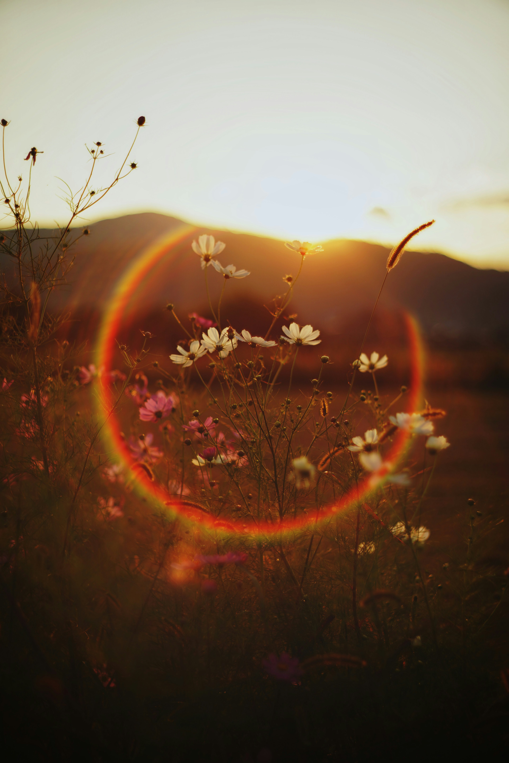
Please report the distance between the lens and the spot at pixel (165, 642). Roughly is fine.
84 centimetres
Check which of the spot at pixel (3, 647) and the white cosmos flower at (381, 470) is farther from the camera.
the spot at pixel (3, 647)
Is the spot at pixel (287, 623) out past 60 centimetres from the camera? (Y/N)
Y
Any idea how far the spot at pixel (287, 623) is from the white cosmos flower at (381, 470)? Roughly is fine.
38 centimetres
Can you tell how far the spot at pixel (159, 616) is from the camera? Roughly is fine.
84 centimetres
